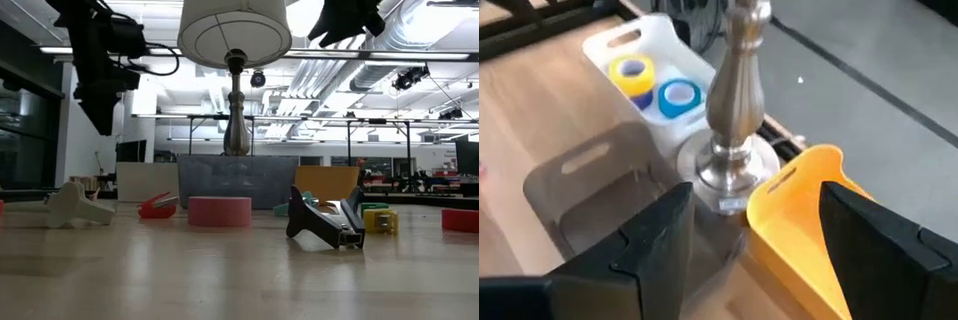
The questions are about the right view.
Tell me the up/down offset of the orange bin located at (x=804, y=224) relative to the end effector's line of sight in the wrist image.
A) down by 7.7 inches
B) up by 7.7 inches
A) down by 7.7 inches
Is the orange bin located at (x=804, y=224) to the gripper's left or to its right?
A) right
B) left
A) right
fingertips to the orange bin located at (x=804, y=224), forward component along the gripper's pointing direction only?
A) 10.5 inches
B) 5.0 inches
A) 10.5 inches
